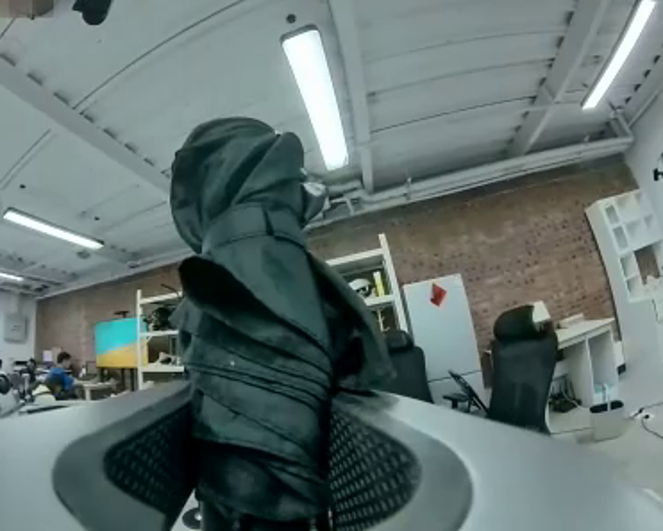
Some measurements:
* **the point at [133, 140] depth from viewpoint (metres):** 1.8
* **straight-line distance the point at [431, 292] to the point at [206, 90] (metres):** 2.5
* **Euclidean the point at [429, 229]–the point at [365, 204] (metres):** 0.8
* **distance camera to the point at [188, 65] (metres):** 1.3
